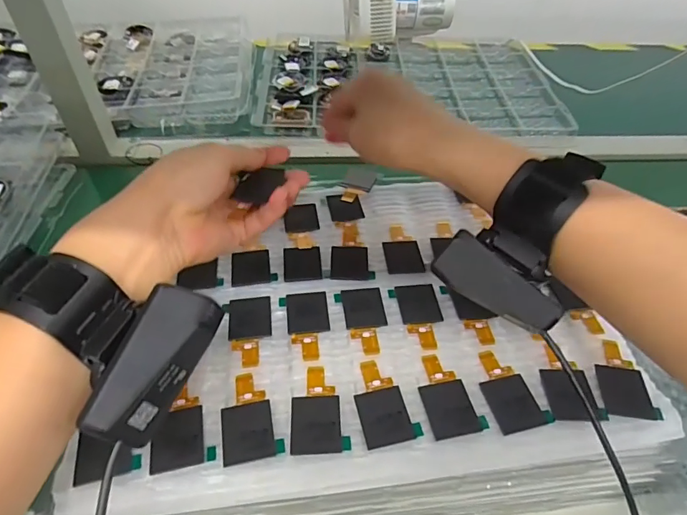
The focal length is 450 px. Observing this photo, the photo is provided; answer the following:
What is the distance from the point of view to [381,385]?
269mm

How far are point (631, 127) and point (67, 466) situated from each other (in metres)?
1.049

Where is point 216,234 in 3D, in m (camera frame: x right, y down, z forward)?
(-0.076, -0.014, 0.270)

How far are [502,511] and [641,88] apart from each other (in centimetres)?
90.2

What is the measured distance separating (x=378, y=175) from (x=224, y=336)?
0.207 meters

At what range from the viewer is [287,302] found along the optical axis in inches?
12.18

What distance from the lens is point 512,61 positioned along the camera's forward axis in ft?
2.525

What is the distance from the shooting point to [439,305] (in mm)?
311

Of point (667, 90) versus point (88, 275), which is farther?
point (667, 90)

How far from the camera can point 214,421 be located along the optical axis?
25.5cm

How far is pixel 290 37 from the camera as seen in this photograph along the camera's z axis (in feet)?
2.555

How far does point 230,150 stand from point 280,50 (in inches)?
21.70

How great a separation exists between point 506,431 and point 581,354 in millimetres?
80

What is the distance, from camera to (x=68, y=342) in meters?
0.194

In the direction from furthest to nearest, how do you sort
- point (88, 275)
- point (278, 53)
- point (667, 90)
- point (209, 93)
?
point (667, 90), point (278, 53), point (209, 93), point (88, 275)

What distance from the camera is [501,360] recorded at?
0.284 metres

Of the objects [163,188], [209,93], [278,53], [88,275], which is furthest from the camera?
[278,53]

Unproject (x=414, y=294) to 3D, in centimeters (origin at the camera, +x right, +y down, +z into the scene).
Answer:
(5.0, 2.6, 31.8)

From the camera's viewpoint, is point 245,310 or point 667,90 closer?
point 245,310

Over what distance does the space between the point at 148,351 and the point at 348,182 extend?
0.830 ft

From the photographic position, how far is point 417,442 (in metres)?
0.249

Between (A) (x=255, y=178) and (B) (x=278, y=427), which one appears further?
(A) (x=255, y=178)

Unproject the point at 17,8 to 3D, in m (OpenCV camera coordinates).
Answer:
(-0.311, -0.238, 0.431)
